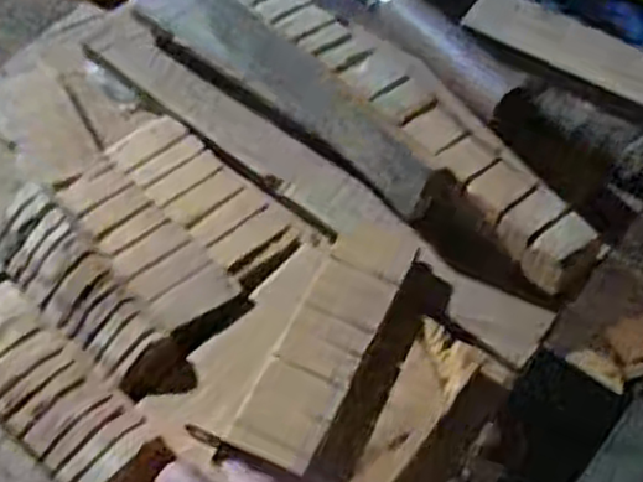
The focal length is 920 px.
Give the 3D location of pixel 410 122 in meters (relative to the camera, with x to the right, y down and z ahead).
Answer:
(0.052, -0.068, 0.528)

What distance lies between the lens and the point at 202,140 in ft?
1.94

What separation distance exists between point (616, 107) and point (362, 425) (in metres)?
0.26

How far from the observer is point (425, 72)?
580 millimetres

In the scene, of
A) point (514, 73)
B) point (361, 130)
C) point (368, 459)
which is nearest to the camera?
point (368, 459)

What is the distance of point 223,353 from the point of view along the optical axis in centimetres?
49.6

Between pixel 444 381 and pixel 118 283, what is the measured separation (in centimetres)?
18.7

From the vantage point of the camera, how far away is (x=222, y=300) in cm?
51.6

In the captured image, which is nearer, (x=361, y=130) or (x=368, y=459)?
(x=368, y=459)

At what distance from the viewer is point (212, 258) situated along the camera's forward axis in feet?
1.74

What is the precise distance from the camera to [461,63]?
22.83 inches

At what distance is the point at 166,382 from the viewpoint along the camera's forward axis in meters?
0.48

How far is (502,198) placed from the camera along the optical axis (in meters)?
0.51

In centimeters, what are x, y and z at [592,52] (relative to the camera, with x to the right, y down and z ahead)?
(17.5, -12.0, 58.4)

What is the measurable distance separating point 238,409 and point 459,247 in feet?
0.51

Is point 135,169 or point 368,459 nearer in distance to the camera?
point 368,459

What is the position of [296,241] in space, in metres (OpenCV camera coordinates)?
(-0.013, 0.000, 0.549)

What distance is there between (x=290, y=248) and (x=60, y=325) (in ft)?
0.44

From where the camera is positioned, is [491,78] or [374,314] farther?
[491,78]

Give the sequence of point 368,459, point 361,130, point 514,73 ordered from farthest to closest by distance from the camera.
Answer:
point 514,73, point 361,130, point 368,459

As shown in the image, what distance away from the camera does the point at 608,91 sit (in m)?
0.57

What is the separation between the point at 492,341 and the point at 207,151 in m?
0.22

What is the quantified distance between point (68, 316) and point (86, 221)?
0.235 feet
